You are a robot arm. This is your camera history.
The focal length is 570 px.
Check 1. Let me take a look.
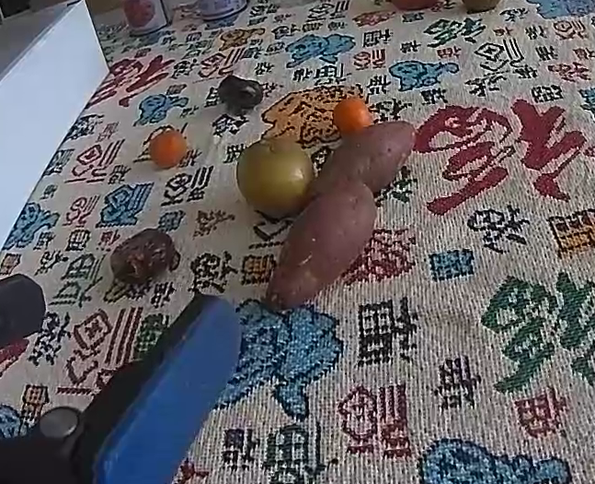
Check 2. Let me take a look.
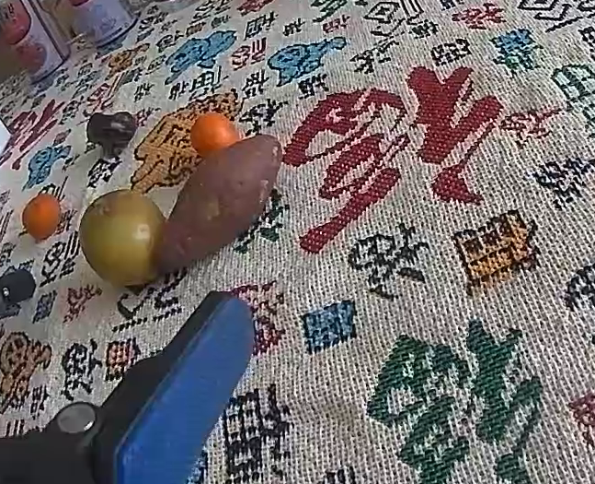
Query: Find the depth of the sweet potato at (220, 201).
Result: 279 mm
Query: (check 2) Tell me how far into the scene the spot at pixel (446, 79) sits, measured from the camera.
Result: 305 mm
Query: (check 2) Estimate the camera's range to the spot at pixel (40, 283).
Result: 358 mm
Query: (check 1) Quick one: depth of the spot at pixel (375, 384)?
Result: 268 mm
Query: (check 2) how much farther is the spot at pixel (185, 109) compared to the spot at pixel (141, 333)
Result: 136 mm
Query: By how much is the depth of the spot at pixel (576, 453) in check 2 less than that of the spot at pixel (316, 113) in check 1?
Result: 306 mm
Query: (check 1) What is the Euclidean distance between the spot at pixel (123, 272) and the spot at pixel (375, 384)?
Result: 176 mm
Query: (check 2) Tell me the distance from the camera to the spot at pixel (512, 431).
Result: 171 mm
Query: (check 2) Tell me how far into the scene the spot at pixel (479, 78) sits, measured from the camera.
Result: 292 mm
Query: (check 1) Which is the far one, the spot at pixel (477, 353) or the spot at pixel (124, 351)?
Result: the spot at pixel (124, 351)
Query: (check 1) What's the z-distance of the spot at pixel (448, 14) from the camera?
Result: 553 mm
